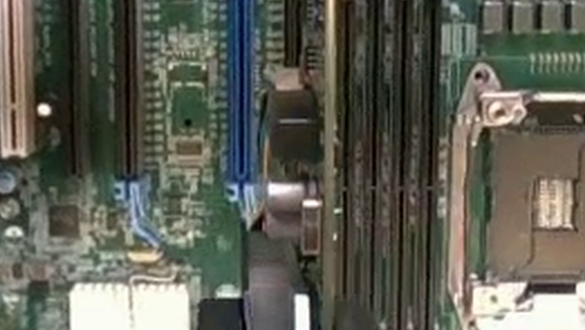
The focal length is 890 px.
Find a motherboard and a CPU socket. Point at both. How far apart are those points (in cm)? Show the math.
Motherboard: pixel (498, 84), depth ≈ 31.9 cm
CPU socket: pixel (554, 203), depth ≈ 32.2 cm
Gap across the image ≈ 4.9 cm
Depth gap = 32.2 - 31.9 = 0.3 cm
Total distance = √(gap across the image² + depth gap²) = √(4.9² + 0.3²) = 4.9 cm
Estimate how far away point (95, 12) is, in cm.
32.4
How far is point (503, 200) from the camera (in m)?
0.32
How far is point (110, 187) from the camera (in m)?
0.33
